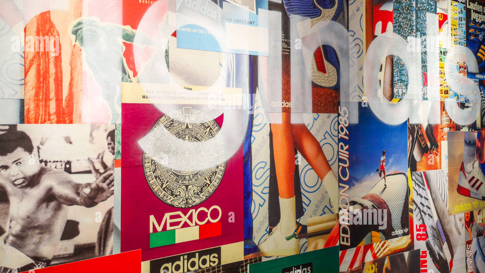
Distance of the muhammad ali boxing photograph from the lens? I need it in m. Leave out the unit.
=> 1.29
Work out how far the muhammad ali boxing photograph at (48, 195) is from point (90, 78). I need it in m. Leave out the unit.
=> 0.37
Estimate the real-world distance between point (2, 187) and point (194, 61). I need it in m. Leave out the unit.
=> 0.69
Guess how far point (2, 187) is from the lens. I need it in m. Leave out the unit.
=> 1.25
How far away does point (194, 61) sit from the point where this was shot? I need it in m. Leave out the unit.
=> 1.51
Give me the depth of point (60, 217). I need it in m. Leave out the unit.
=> 1.31
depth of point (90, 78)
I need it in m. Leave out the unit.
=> 1.35
